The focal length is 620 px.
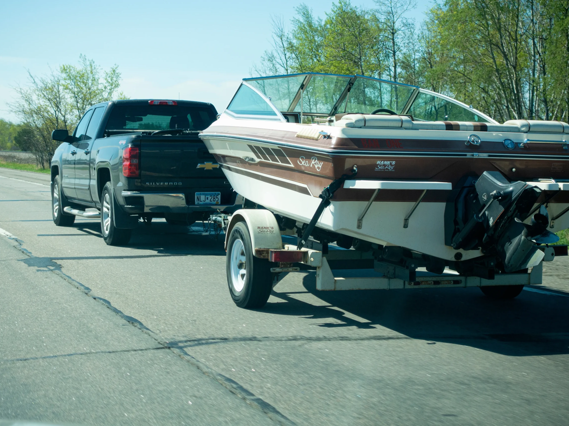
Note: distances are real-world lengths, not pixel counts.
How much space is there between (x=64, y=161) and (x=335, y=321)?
8191mm

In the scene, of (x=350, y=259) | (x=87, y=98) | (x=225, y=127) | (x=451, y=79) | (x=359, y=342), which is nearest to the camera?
(x=359, y=342)

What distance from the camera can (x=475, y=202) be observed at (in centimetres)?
489

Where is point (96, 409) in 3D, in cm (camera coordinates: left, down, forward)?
(105, 110, 350)

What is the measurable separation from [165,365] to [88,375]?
0.50 metres

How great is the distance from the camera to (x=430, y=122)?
501 cm

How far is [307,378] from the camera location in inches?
160

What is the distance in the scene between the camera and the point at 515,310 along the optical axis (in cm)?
613

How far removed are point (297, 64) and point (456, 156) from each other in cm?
3716

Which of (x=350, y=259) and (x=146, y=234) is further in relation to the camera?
(x=146, y=234)

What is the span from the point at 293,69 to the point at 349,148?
37.1 metres

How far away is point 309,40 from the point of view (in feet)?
133

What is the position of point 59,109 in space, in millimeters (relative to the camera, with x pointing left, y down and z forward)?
(15980, -7323, 44551)

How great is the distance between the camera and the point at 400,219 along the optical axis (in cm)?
499

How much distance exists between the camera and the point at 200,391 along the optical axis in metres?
3.80

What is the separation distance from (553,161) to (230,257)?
127 inches

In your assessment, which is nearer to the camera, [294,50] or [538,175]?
[538,175]

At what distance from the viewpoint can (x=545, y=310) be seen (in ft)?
20.0

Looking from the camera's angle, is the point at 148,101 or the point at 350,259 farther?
the point at 148,101

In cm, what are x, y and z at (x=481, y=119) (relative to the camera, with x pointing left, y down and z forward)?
(-202, -96, 637)

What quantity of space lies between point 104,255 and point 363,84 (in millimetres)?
4469

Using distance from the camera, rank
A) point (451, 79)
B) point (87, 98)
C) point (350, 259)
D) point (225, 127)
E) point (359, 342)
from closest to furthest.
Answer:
point (359, 342) → point (350, 259) → point (225, 127) → point (451, 79) → point (87, 98)

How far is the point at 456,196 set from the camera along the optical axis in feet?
16.5
